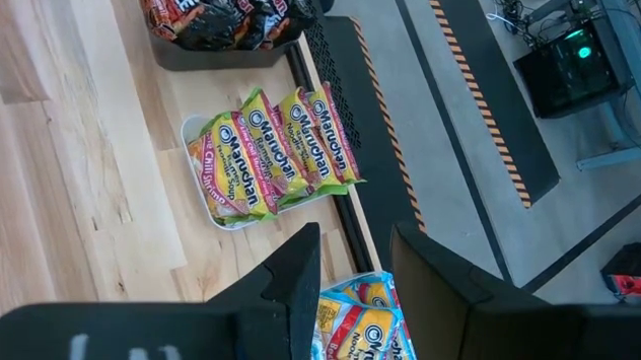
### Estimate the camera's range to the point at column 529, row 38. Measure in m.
2.340

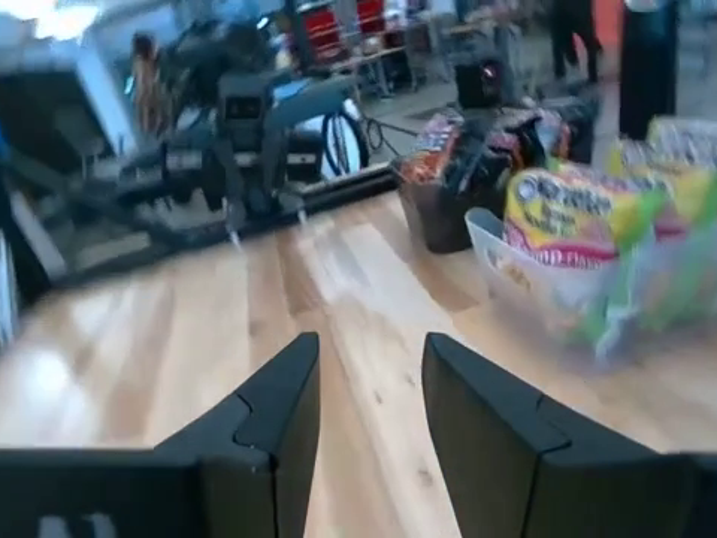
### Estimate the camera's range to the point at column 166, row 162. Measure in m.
0.533

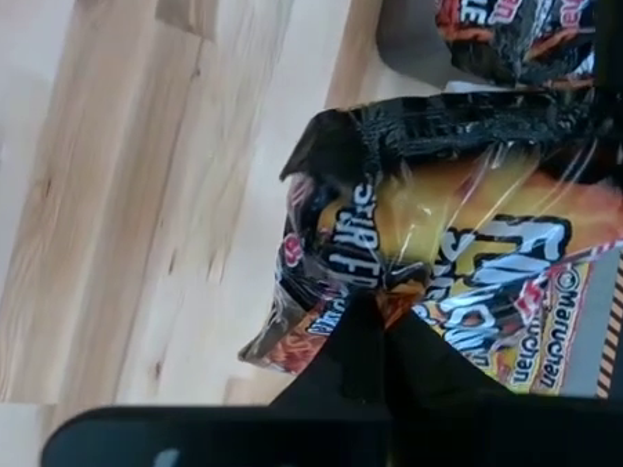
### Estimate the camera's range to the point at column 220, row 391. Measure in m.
0.337

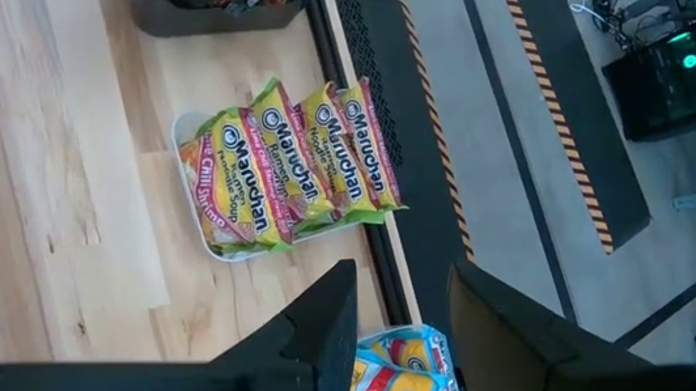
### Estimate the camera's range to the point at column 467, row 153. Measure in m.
1.699

